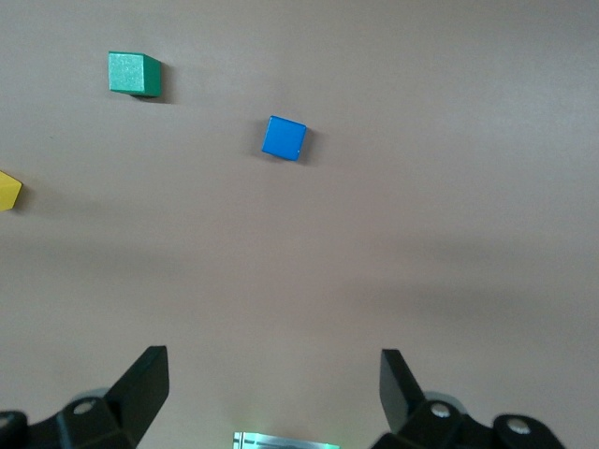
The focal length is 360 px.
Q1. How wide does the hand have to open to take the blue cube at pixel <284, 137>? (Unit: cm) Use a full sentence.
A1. A gripper closing on the blue cube at pixel <284, 137> needs an opening of about 4.9 cm.

